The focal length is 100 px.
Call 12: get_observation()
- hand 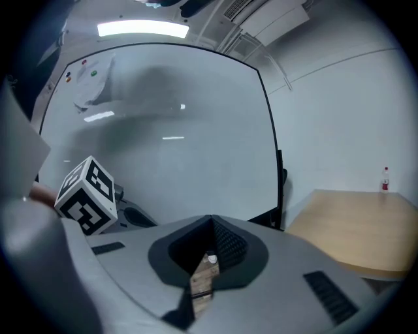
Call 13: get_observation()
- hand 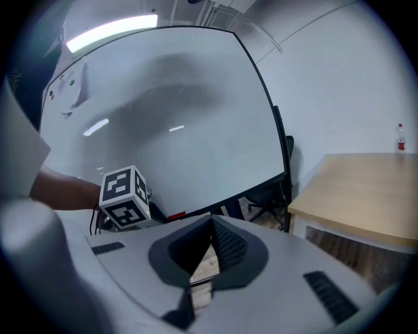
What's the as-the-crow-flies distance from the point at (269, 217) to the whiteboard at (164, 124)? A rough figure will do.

about 146 cm

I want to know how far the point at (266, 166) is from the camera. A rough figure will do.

about 36 cm

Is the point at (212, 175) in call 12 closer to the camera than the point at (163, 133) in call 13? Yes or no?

no

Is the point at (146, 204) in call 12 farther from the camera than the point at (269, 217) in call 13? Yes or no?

no

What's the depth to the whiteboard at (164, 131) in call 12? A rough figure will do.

about 27 cm

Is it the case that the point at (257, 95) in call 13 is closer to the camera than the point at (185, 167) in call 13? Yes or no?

no

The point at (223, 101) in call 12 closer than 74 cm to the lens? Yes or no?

yes

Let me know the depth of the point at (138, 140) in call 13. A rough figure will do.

about 24 cm

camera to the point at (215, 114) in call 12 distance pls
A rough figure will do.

about 34 cm

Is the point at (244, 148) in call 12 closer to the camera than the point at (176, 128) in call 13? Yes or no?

no

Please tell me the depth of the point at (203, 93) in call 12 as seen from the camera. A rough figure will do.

about 32 cm

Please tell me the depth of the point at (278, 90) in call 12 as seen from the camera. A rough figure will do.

about 100 cm

